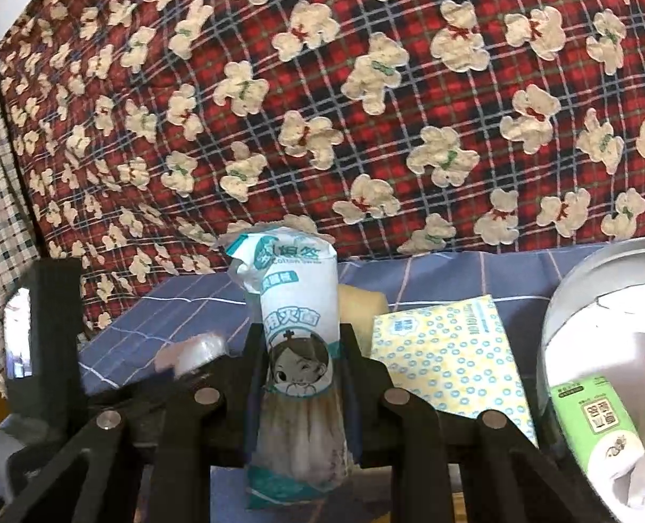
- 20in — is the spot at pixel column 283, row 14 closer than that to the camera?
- Yes.
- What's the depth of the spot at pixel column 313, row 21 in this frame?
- 10.8in.
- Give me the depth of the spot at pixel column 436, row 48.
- 10.1in.
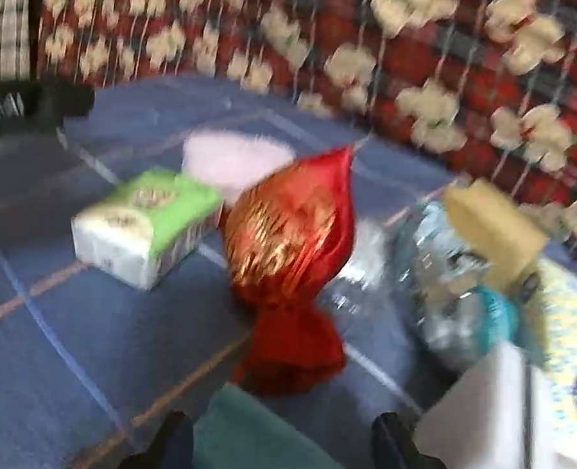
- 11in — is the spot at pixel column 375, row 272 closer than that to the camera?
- Yes.
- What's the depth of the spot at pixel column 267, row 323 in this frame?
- 5.7in.
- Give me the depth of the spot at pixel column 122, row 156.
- 11.1in.
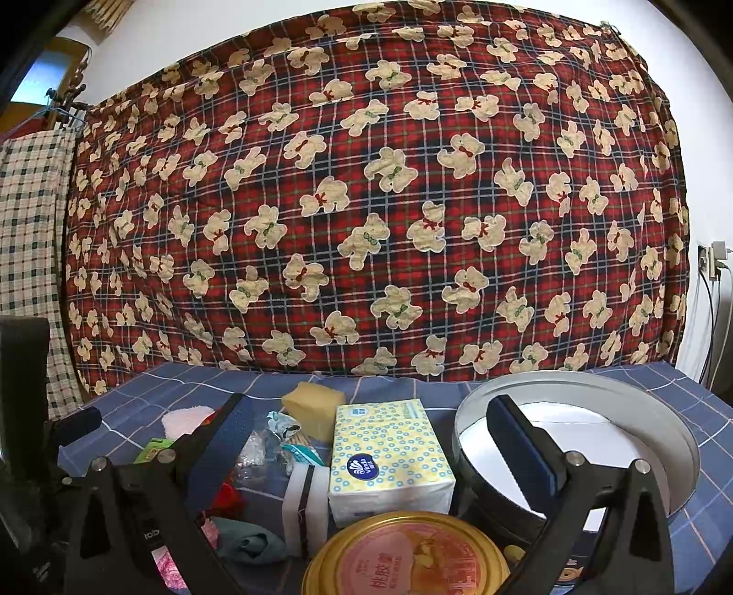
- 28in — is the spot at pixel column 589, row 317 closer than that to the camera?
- Yes.
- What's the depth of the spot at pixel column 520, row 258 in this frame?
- 15.7in.
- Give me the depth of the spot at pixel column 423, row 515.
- 5.5in.
